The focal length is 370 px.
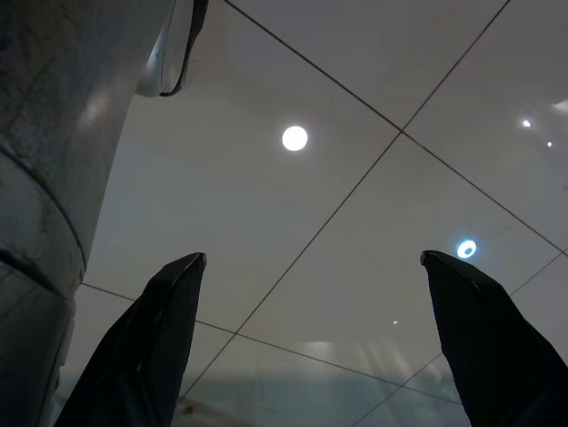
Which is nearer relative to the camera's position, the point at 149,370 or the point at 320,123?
the point at 149,370

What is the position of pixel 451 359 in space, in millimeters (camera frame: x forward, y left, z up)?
(96, -44, -38)

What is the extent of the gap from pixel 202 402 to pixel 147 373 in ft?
3.489

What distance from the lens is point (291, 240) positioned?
0.749m

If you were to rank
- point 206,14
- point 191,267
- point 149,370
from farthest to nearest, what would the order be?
1. point 206,14
2. point 191,267
3. point 149,370

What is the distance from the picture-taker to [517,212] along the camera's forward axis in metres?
0.770

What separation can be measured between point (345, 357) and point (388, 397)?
21.6 cm

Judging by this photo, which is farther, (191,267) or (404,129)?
(404,129)

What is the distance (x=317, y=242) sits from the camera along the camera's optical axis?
2.476ft

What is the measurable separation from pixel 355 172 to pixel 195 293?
60.2 cm

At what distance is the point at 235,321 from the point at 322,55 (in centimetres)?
59.4

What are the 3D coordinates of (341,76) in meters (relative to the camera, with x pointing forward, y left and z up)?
(0.582, -0.091, 0.218)

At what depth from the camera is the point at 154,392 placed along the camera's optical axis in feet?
0.243

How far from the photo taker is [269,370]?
36.44 inches

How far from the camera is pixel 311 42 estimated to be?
0.548m

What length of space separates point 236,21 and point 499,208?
24.48 inches

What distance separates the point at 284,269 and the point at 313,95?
0.365 metres

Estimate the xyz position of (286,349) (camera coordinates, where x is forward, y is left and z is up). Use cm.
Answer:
(89.5, -0.7, -32.8)

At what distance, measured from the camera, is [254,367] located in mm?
919

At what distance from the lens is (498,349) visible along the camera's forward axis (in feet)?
0.252

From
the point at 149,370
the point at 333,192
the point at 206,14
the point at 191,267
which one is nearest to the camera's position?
the point at 149,370

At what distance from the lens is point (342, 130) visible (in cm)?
63.1

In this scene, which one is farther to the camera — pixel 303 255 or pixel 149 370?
pixel 303 255
